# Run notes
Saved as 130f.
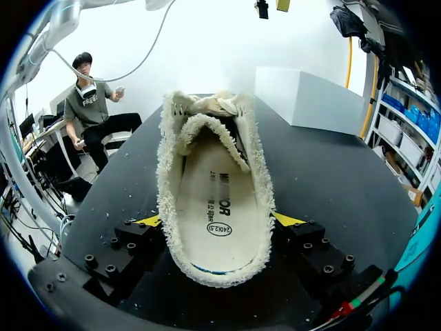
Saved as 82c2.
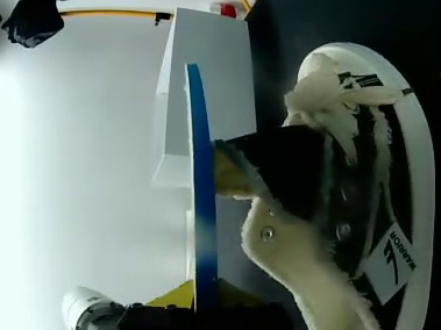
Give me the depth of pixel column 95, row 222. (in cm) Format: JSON {"estimate_cm": 131.6}
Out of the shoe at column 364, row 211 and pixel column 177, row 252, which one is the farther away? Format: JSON {"estimate": "pixel column 177, row 252"}
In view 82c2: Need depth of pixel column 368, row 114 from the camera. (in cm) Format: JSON {"estimate_cm": 12.2}
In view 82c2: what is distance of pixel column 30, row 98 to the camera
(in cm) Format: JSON {"estimate_cm": 128.6}
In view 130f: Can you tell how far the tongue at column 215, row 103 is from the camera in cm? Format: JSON {"estimate_cm": 17.0}
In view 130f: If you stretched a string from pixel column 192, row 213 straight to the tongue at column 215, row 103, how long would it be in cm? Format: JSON {"estimate_cm": 13.2}
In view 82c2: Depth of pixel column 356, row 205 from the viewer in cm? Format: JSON {"estimate_cm": 10.4}
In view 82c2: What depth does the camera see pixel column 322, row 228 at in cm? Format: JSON {"estimate_cm": 9.7}
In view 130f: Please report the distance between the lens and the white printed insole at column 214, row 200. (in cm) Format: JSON {"estimate_cm": 11.5}
